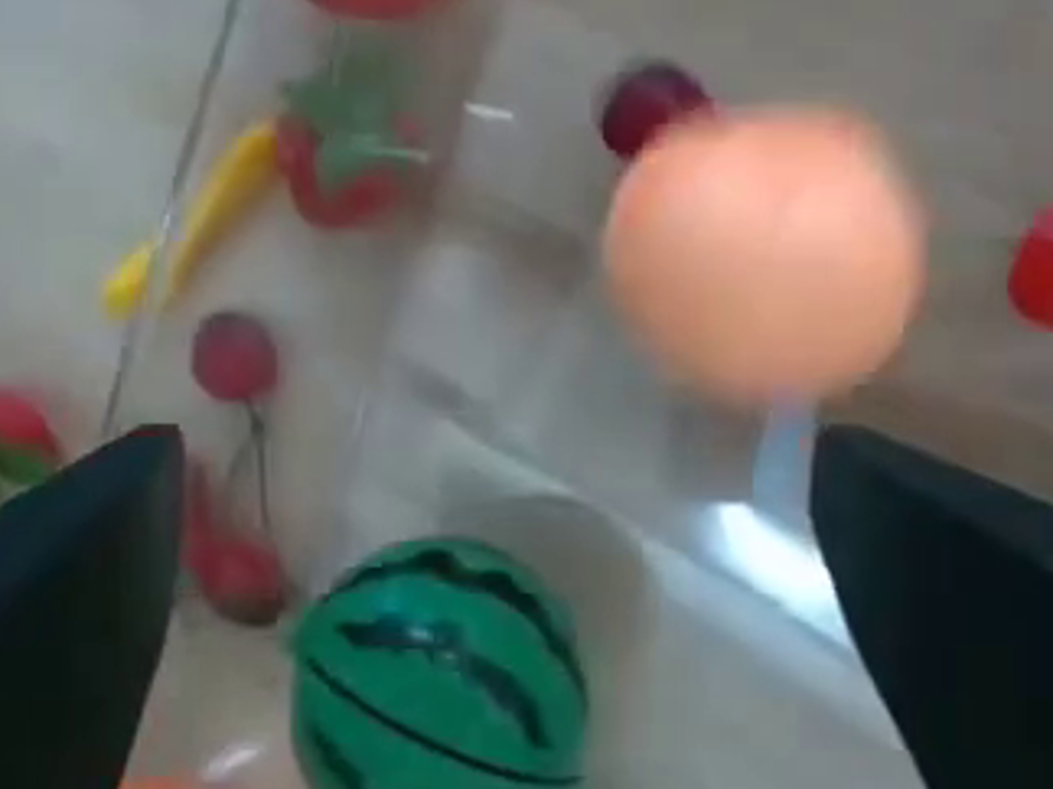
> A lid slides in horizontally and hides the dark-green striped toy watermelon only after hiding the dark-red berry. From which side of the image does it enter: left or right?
right
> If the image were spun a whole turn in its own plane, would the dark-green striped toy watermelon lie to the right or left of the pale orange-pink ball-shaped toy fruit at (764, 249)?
left
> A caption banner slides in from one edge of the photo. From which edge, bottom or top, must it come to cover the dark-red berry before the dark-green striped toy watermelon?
top
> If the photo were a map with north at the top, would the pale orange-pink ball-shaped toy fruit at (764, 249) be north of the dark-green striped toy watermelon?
yes
